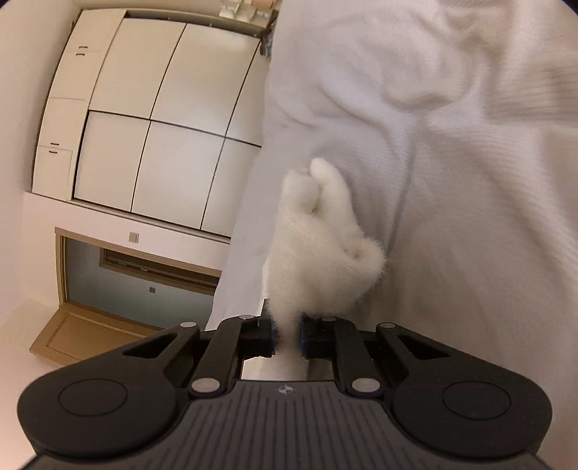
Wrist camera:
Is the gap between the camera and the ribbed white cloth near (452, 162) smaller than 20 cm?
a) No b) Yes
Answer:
b) Yes
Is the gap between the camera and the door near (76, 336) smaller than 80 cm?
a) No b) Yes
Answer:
a) No
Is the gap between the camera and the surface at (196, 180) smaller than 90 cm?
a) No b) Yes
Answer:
a) No
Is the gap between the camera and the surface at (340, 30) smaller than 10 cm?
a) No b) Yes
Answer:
a) No
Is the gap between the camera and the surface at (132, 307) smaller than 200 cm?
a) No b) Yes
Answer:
a) No
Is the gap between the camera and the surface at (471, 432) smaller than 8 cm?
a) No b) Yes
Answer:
b) Yes
